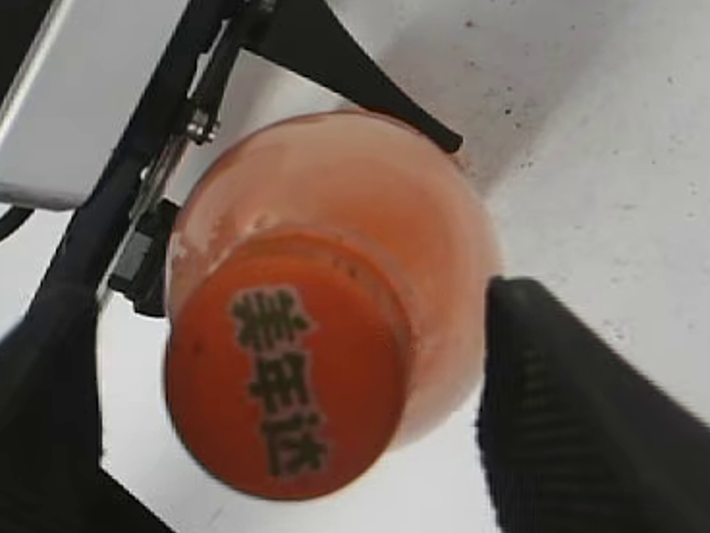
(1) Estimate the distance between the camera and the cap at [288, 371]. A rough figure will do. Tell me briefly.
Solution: 4 inches or so.
